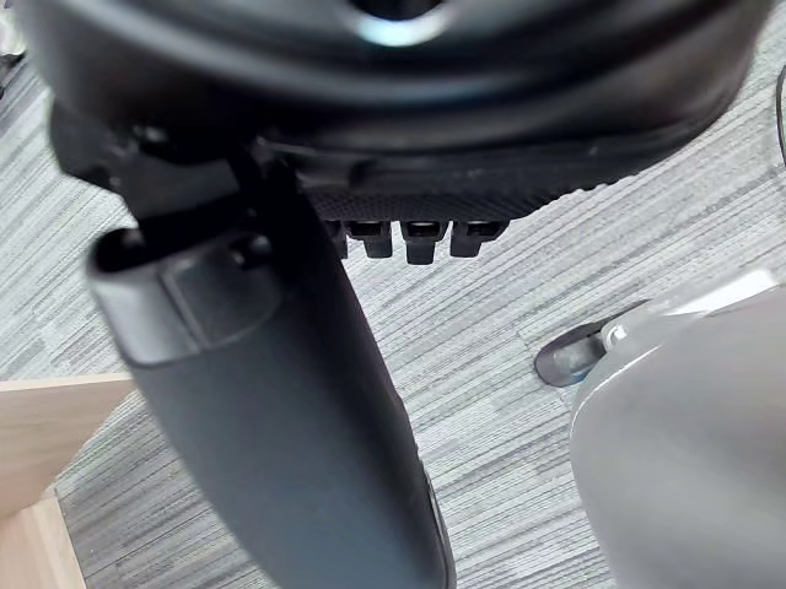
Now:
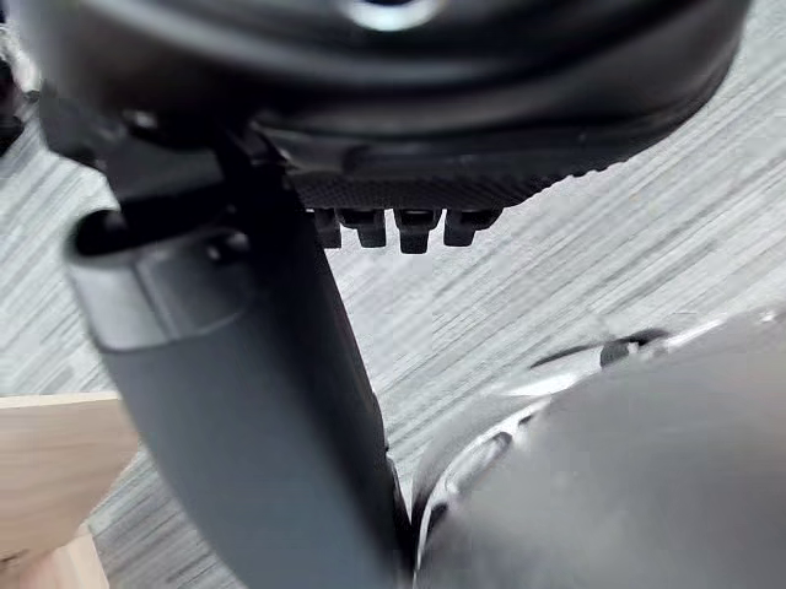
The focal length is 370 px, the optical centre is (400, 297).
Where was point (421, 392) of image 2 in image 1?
hidden
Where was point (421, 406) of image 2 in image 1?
hidden
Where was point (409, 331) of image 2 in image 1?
hidden
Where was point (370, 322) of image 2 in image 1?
hidden
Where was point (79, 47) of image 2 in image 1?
on the gripper
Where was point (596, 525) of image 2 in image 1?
out of view
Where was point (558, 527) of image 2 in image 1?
out of view
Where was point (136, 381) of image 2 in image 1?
on the gripper
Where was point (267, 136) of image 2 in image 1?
on the gripper
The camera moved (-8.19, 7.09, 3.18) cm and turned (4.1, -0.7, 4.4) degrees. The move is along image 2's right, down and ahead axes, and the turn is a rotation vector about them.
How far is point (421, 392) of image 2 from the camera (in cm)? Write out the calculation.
Same point in image 1: hidden, so can't triangulate
Depth ≈ 59.5 cm
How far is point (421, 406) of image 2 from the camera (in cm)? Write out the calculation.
Same point in image 1: hidden, so can't triangulate
Depth ≈ 59.3 cm
